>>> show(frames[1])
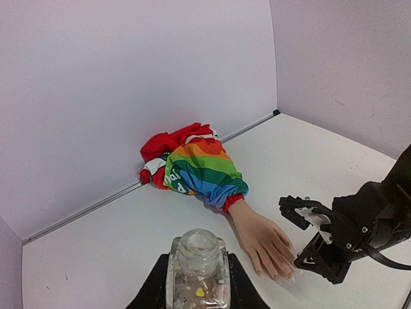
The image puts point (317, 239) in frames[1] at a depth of 26.7 cm.
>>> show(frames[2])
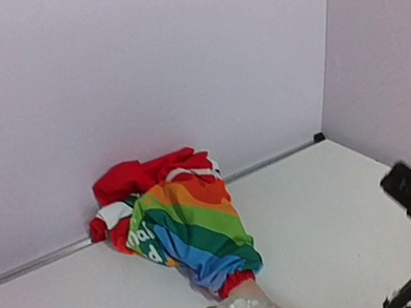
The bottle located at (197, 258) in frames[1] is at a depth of 7.4 cm.
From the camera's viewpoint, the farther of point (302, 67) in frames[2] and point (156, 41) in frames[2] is point (302, 67) in frames[2].
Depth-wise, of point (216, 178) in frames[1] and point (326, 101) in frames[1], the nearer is point (216, 178) in frames[1].
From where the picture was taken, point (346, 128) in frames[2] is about 90.2 cm away.
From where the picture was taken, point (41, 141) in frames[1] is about 47.9 cm away.
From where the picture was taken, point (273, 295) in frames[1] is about 31.8 cm away.
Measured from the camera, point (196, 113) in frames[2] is 73.4 cm away.
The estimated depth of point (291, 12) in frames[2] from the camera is 77.4 cm.
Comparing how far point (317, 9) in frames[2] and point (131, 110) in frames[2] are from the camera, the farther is point (317, 9) in frames[2].
